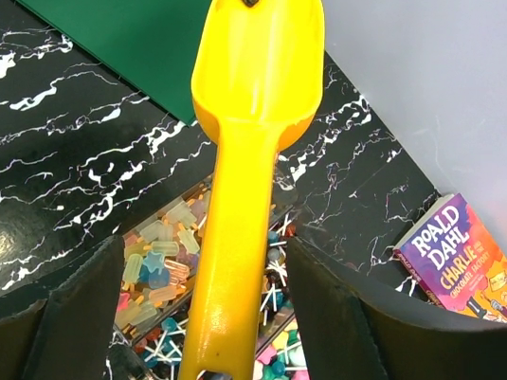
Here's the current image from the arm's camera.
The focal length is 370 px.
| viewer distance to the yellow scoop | 7.0 in. |
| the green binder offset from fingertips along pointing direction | 15.2 in. |
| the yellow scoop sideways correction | 1.0 in to the right. |
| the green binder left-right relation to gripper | Left. |
